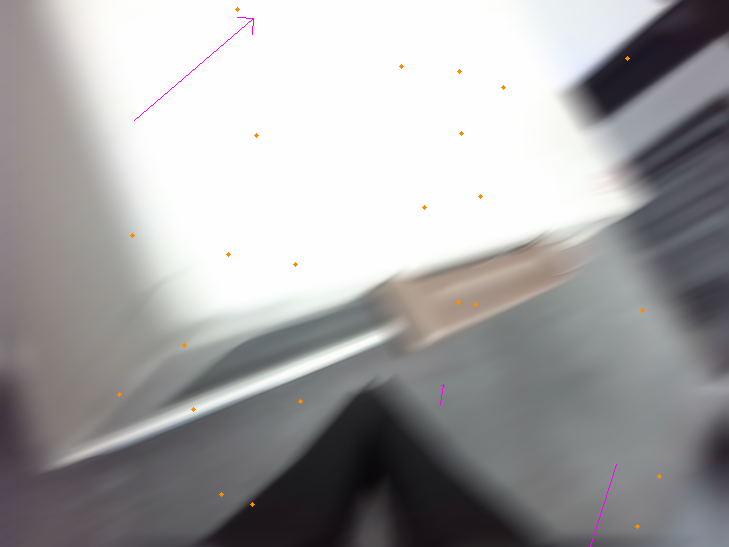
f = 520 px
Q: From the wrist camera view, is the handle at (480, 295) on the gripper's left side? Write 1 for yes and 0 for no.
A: 0
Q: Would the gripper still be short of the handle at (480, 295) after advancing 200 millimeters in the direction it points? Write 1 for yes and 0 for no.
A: 0
